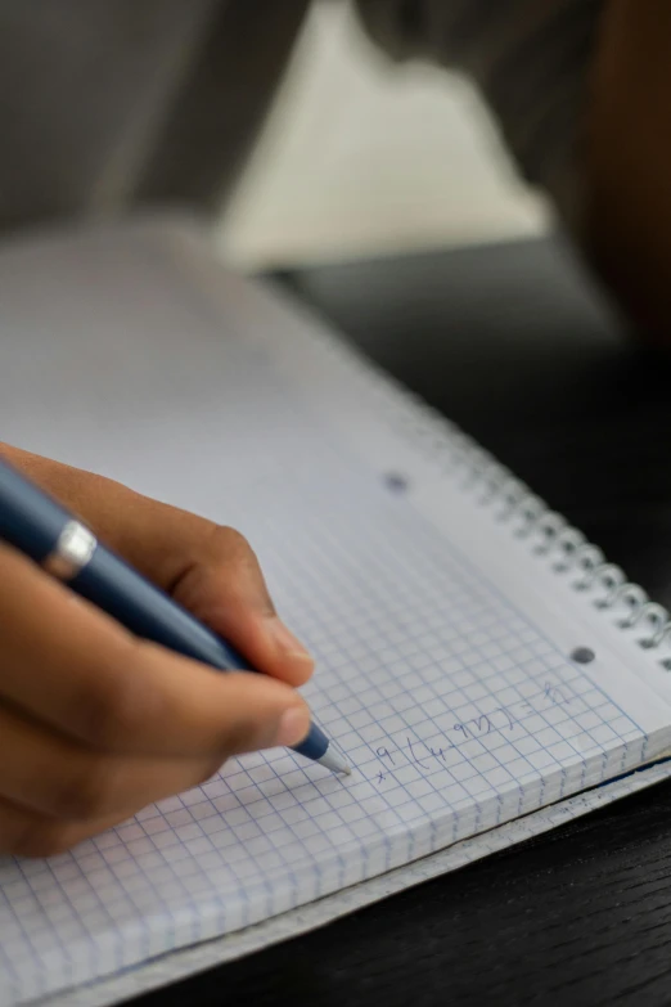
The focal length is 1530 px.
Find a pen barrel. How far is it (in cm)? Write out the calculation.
Pixel: (165, 623)
Opposite edges: (88, 563), (327, 746)
Size in pixels = √((327 − 88)² + (746 − 563)²) = 301 px
Actual size ≈ 5.2 cm
Distance = focal length × actual size / size in pixels = 1530 × 5.2 / 301 = 26.4 cm
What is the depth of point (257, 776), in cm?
29.3
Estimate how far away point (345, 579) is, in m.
0.352
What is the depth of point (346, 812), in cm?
28.5
